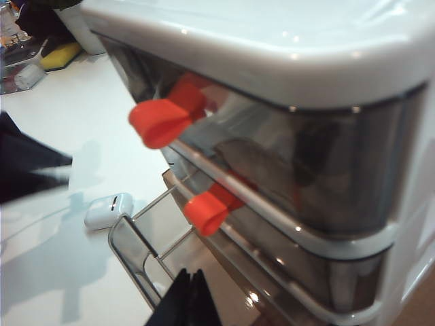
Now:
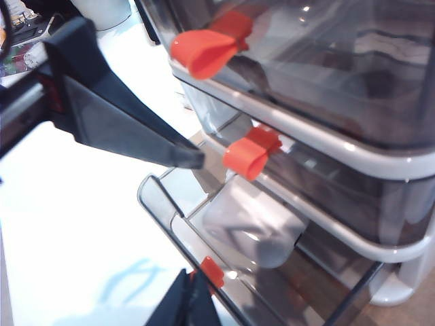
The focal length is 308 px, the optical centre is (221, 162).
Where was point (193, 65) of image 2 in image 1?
[147, 135]
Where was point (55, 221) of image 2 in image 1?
[32, 249]
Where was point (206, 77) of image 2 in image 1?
[161, 146]
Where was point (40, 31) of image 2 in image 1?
[33, 53]
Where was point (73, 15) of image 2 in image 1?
[66, 40]
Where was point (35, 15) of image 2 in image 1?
[29, 37]
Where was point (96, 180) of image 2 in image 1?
[76, 208]
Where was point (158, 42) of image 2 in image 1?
hidden
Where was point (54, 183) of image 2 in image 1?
[34, 209]
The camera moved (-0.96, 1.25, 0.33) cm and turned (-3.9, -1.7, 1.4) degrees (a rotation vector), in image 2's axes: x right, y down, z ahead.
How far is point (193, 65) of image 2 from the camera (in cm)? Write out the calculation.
In image 1: (147, 135)
Lens distortion: small
With the camera's turn undone = (147, 135) rotated by (3.9, 1.7, -1.4) degrees = (155, 116)
Disparity in y = 116 − 65 = 51 px
Pixels from centre = 116 − 162 = -46 px
Depth = (focal length × move down − pixels from centre × move ahead) ÷ disparity = (308 × 1.25 − (-46) × 0.33) ÷ 51 = (385 − (-15.18)) ÷ 51 = 400.18 ÷ 51 = 7.8 cm
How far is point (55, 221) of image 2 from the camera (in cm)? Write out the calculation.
In image 1: (32, 249)
Lens distortion: small
With the camera's turn undone = (32, 249) rotated by (3.9, 1.7, -1.4) degrees = (49, 230)
Disparity in y = 230 − 221 = 9 px, too small to triangulate
Depth ≈ 39.7 cm
